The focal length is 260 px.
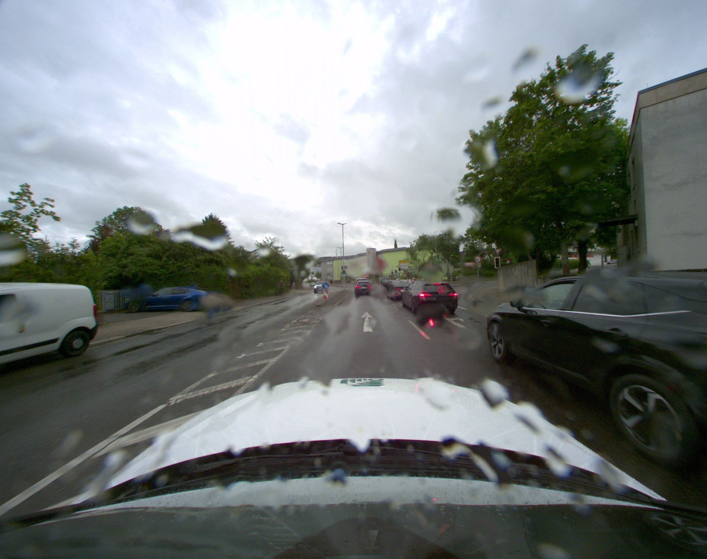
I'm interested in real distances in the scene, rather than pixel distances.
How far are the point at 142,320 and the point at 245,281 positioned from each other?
11.7 meters

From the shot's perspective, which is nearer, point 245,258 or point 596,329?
point 596,329

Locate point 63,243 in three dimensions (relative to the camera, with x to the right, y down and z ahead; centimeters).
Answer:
(-1045, -119, 936)

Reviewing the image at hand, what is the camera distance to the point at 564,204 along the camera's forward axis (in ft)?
45.8

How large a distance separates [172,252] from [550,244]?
2871 centimetres

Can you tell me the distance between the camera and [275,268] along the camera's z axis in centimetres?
3288

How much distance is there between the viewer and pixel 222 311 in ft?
49.8

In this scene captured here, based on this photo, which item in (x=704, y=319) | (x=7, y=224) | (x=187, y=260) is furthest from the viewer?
(x=187, y=260)

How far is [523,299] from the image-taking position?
4.05 m

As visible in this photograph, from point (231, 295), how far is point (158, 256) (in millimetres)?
5410

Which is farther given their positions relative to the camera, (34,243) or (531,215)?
(531,215)

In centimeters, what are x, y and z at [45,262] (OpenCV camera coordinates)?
(-1045, -51, 883)

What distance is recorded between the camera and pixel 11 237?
8.27 m

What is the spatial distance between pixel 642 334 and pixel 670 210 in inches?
565

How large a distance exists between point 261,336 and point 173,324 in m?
5.75

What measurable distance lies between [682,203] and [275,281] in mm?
31929

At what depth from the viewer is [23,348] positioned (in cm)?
521

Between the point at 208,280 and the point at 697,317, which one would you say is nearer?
the point at 697,317

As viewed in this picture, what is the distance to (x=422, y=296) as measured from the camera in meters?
11.2

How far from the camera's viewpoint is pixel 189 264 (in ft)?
56.6

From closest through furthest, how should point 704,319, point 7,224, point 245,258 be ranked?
point 704,319
point 7,224
point 245,258

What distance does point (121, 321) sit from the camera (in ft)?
36.8

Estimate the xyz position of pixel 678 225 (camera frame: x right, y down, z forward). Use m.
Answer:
(13.41, -2.17, 11.08)
